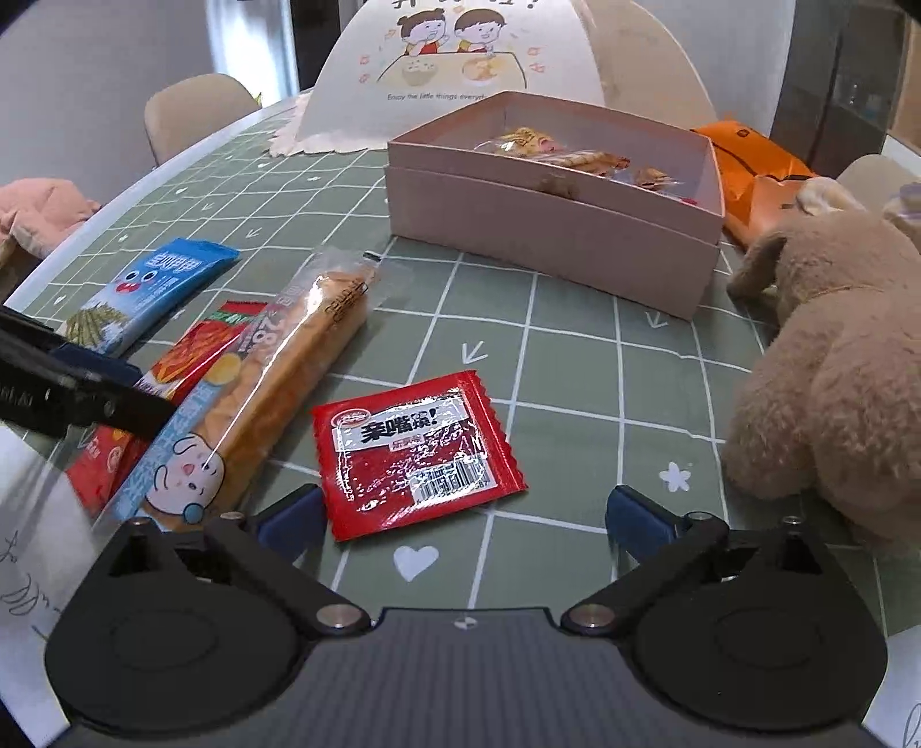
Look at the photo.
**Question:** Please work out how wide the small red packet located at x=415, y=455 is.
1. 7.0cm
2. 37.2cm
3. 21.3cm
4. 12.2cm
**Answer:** 1.

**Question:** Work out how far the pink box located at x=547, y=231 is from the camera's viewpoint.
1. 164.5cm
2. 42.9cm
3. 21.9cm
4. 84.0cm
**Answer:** 3.

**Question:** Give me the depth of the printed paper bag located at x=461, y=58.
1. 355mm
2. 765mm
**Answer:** 1.

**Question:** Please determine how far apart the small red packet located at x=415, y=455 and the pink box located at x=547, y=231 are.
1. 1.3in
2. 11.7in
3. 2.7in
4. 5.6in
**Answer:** 4.

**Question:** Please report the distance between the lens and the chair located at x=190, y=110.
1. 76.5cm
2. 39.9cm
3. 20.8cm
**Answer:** 1.

